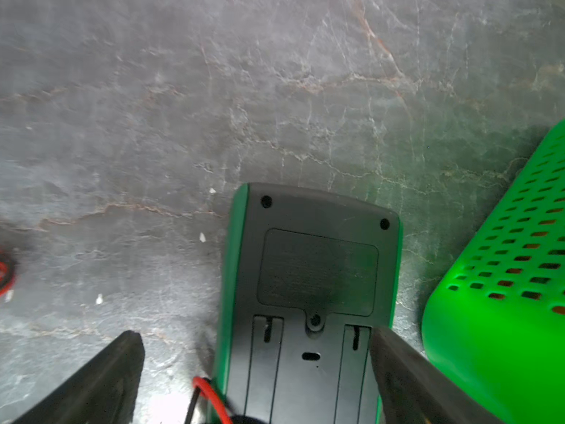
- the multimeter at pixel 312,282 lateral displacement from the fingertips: 2.5 cm right
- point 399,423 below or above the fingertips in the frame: below
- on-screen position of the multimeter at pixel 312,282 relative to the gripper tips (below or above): above
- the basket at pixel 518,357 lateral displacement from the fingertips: 9.7 cm right
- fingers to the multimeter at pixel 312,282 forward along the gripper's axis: 2.1 cm
